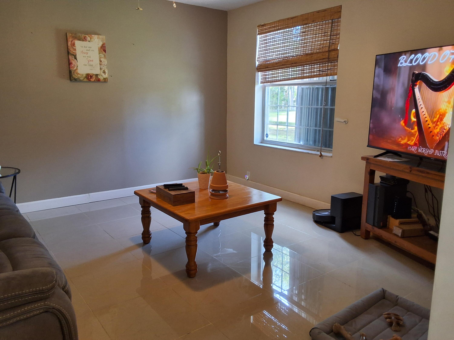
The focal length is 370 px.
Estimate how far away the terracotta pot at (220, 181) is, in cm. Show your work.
Opposite edges: (220, 170), (220, 190)
Real size ≈ 15.6 cm
Apparent size = 190 − 170 = 20 px
Depth = focal length × real size / apparent size = 370 × 15.6 / 20 = 288.6 cm
